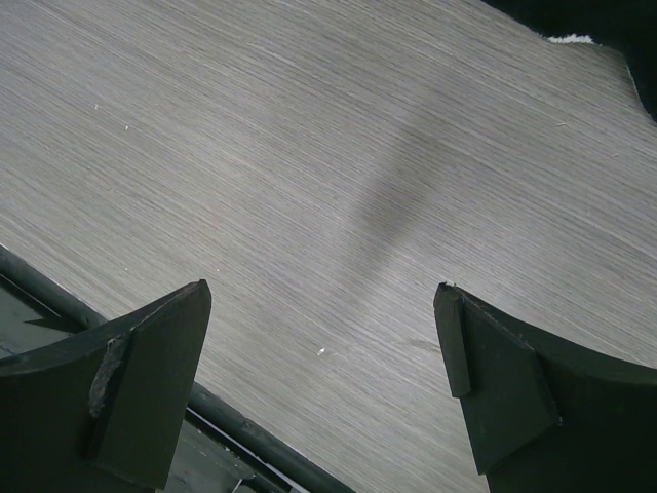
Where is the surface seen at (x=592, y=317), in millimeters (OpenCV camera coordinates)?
(183, 50, 278)

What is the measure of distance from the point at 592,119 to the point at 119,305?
410mm

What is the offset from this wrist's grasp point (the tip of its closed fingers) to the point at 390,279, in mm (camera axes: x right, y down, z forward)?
(49, 8, 159)

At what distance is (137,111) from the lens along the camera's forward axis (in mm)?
336

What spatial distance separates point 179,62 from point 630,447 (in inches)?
14.05

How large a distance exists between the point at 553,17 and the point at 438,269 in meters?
0.177

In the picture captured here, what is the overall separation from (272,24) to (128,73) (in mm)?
132

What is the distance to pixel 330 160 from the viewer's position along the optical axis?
304 millimetres

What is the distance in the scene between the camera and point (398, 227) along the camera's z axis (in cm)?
30.0

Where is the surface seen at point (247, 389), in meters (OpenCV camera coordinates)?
(-0.073, 0.127, 0.355)

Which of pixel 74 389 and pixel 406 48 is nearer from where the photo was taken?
pixel 74 389

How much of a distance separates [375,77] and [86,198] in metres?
0.276

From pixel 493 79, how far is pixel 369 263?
15.4 cm

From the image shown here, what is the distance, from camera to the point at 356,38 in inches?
11.24

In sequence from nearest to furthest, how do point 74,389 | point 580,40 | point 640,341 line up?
point 74,389 < point 580,40 < point 640,341

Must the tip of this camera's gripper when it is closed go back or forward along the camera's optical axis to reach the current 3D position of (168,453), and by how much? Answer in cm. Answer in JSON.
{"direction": "back", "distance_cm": 3.4}

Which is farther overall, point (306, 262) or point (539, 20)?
point (306, 262)

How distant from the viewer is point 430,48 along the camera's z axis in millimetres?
275

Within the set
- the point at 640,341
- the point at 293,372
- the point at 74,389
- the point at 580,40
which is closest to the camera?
the point at 74,389

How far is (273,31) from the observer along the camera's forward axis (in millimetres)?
299

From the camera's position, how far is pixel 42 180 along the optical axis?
37.2 cm

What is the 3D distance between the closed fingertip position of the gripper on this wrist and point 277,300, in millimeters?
190

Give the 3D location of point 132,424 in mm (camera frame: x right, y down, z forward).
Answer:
(-46, 42, 94)

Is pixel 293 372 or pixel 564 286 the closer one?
pixel 564 286

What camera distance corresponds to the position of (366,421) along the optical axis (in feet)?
1.089

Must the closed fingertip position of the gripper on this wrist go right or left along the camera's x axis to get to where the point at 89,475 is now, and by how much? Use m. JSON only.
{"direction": "left", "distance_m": 0.046}

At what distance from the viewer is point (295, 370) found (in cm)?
34.0
